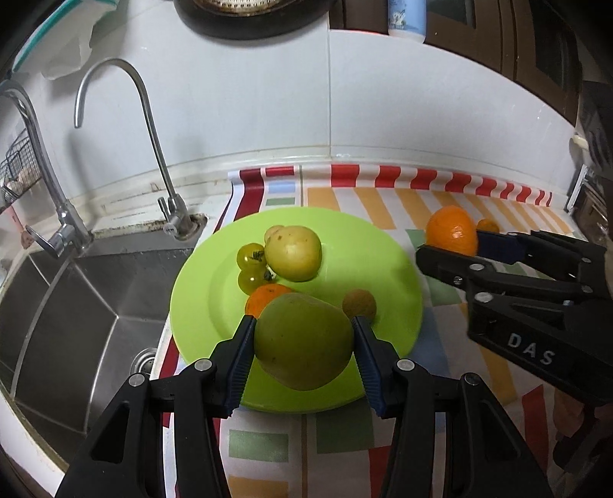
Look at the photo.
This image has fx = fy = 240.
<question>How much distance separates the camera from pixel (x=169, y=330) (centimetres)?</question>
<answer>18.5 centimeters or so.</answer>
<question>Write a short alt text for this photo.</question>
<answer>A black gripper holds a round green fruit over a green plate beside a kitchen sink.</answer>
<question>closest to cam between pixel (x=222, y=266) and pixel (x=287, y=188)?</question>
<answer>That's pixel (x=222, y=266).</answer>
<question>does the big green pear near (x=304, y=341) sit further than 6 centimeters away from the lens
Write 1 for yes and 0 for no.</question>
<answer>1</answer>
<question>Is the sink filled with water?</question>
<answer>No, the sink looks empty.</answer>
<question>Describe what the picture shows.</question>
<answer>On a kitchen counter with a striped, colourful cloth, a black gripper holds a green fruit above a plate of other fruit, while another black arm is near an orange fruit on the right.</answer>
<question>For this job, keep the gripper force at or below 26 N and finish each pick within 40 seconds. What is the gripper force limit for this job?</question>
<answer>26 N</answer>
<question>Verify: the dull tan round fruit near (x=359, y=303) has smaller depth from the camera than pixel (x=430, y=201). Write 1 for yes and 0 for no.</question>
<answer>1</answer>
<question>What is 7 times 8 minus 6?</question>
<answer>50</answer>
